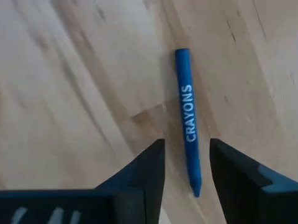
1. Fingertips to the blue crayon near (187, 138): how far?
Estimated at 0.3 in.
